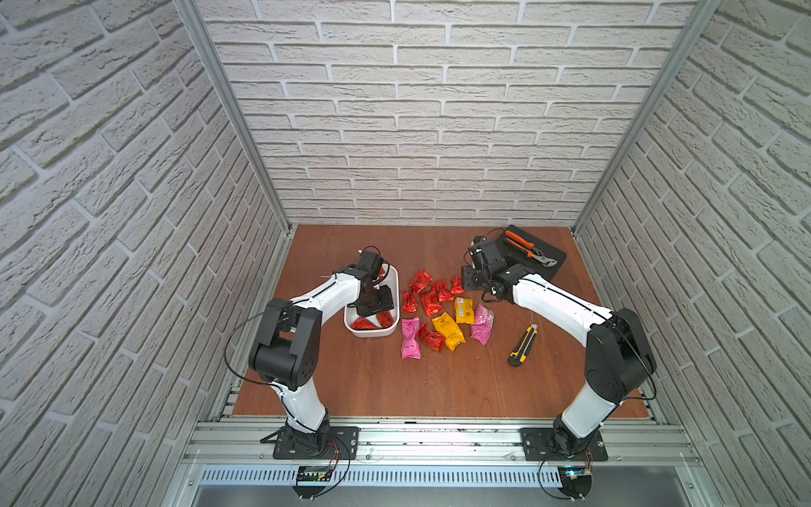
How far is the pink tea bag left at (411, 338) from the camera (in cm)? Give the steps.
Edge pixels: (411, 317), (411, 358)
Actual size ≈ 11.5 cm
Size in pixels = 358 − 317 = 41 px
Focal length ≈ 310 px
Distance = focal length × actual size / size in pixels = 310 × 11.5 / 41 = 87.0 cm
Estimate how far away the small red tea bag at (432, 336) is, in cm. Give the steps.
Edge pixels: (420, 325), (443, 348)
Actual size ≈ 9.2 cm
Size in pixels = √((443 − 420)² + (348 − 325)²) = 33 px
Distance = focal length × actual size / size in pixels = 310 × 9.2 / 33 = 86.4 cm
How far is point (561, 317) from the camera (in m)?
0.54
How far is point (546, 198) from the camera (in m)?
1.17
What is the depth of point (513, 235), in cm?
109.2
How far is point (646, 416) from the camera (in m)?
0.81
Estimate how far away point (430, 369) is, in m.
0.88
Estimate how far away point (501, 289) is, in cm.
65.1
